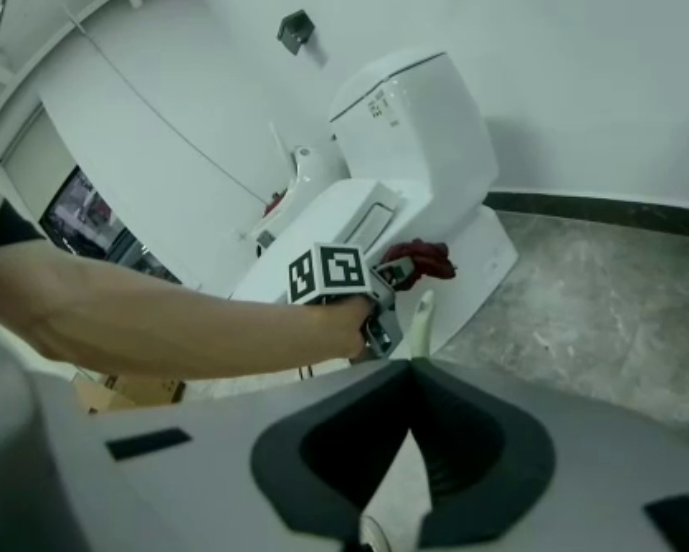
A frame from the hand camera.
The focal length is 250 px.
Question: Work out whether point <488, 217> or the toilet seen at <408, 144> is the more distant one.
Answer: Point <488, 217>

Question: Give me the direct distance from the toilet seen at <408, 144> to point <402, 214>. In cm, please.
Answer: Approx. 13.6 centimetres

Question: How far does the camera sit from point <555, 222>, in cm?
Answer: Approx. 60.3 centimetres

